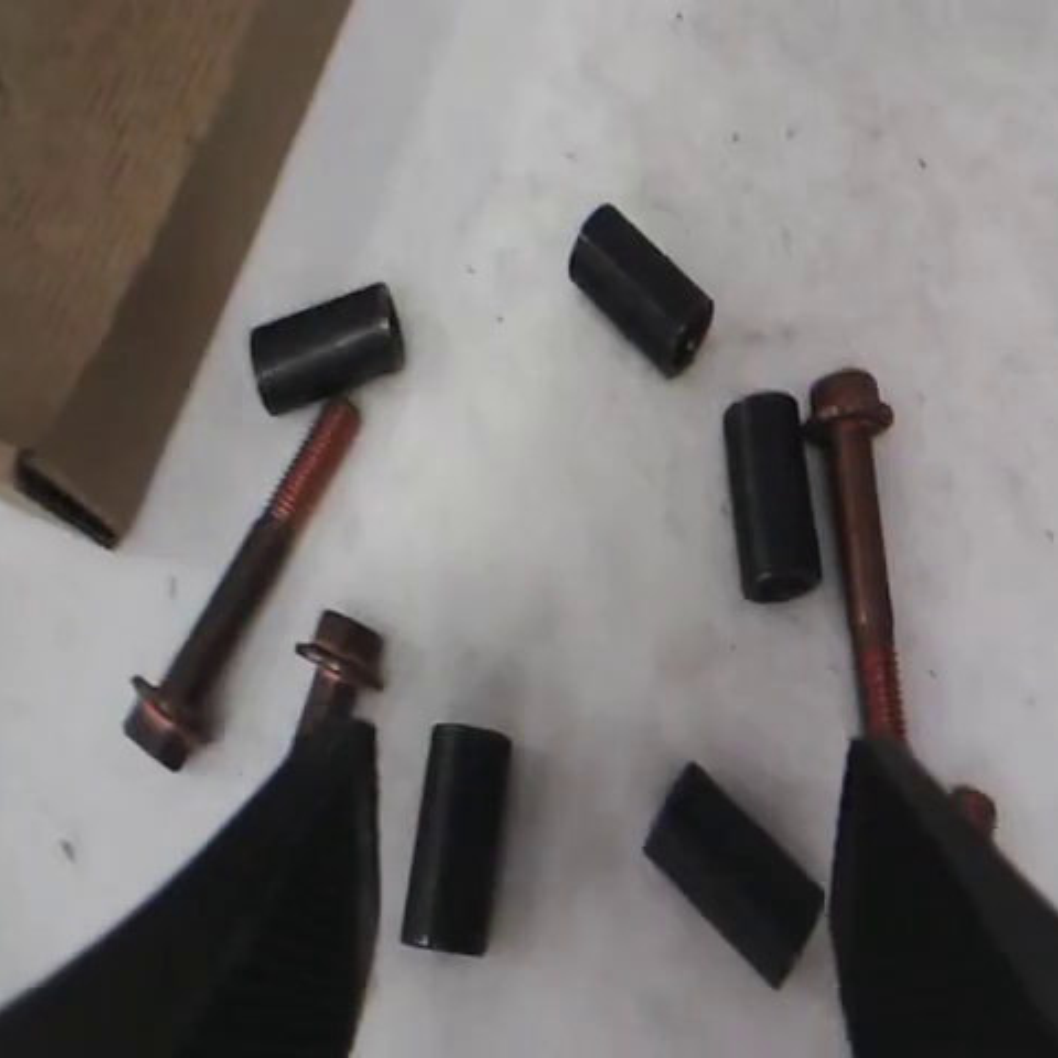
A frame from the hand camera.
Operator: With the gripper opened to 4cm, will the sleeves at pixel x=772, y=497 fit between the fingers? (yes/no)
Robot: yes
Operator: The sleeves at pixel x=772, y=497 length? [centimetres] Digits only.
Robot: 4
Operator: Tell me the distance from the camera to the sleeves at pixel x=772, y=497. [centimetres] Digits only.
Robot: 20
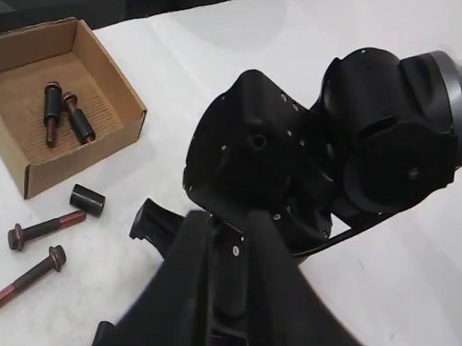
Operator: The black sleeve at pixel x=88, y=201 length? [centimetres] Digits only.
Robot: 3
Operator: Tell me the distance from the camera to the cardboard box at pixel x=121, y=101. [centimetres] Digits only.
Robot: 50
